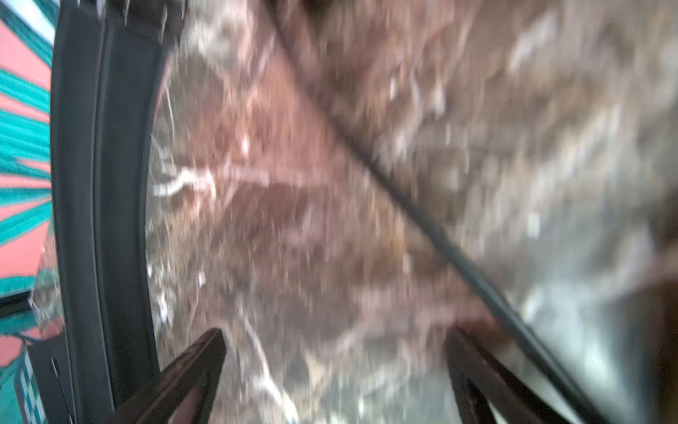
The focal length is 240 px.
Question: Estimate the camera's range to the black strap at pixel column 99, row 184. (in metres) Leave out the unit.
Answer: 0.214

Question: Does the end effector need a leftward or rightward shift to align with the black strap at pixel column 99, row 184?
Answer: left

